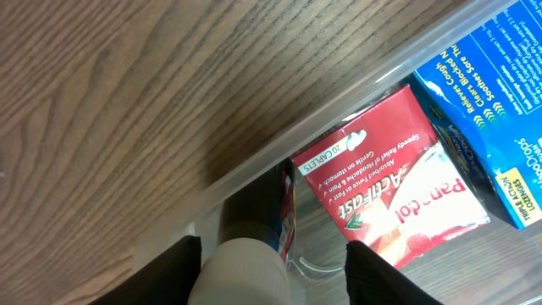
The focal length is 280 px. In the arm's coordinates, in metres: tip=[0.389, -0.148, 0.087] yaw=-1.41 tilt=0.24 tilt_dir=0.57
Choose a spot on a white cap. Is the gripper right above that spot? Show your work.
White cap: pixel (243, 276)
Spot straight below the gripper: (268, 250)
Error right in the image: about -0.004 m
Error up in the image: about 0.004 m
Image right, in the arm's axes = (cos(yaw), sin(yaw)) = (cos(-1.41), sin(-1.41)) = (0.160, -0.987)
Image up, in the arm's axes = (-sin(yaw), cos(yaw)) = (0.987, 0.160)
Move = error right * image right + error up * image up = -0.004 * (0.160, -0.987) + 0.004 * (0.987, 0.160) = (0.003, 0.005) m
Goal = tip + move = (0.389, -0.148) + (0.003, 0.005) = (0.392, -0.143) m
Distance to move = sqrt(0.003^2 + 0.005^2) = 0.006 m
Lined up (within 0.02 m)? 0.006 < 0.02, so yes
